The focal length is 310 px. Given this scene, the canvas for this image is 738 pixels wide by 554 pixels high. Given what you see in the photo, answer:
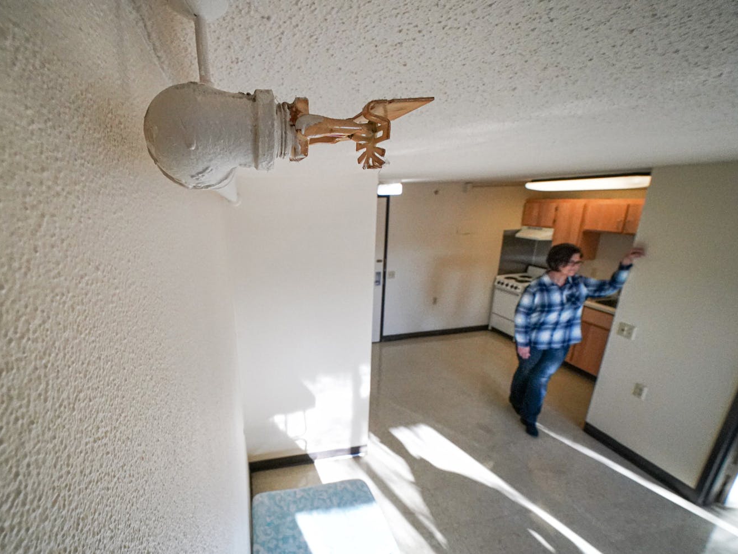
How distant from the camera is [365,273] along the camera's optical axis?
2096 mm

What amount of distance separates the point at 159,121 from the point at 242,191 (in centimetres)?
163

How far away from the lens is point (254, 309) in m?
1.96

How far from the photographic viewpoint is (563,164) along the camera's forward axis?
77.4 inches

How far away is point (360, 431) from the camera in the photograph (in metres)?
2.38

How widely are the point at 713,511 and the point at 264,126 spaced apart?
332 cm

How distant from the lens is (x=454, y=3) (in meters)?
0.34

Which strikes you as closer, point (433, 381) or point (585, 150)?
point (585, 150)

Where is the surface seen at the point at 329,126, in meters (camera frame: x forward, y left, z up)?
(0.30, 0.04, 0.14)

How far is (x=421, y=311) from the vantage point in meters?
4.44

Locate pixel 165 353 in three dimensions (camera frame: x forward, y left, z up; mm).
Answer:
(384, 256, -97)

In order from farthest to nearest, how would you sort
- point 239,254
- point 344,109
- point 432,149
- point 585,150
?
point 239,254 > point 585,150 > point 432,149 > point 344,109

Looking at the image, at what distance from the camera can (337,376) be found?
2239 millimetres

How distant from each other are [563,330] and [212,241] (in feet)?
8.49

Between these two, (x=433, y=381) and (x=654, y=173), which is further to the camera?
(x=433, y=381)

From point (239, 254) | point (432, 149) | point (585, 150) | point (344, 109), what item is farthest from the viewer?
point (239, 254)

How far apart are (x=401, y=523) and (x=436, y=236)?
3185 millimetres

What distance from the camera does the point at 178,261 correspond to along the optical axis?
0.50m

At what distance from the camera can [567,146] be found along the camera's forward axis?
1.22 m

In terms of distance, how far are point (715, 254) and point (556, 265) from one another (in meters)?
0.80

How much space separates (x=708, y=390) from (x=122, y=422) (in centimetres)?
293

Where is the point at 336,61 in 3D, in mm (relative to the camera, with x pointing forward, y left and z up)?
(455, 48, 314)

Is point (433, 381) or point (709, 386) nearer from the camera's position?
point (709, 386)
